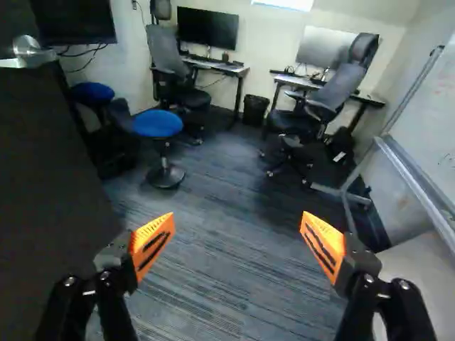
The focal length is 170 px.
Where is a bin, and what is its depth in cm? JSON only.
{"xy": [254, 110], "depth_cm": 246.3}
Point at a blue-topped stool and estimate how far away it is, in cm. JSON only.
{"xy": [158, 123], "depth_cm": 115.0}
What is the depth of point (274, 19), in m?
2.002
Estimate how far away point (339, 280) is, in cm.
11.7
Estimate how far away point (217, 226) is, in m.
1.222
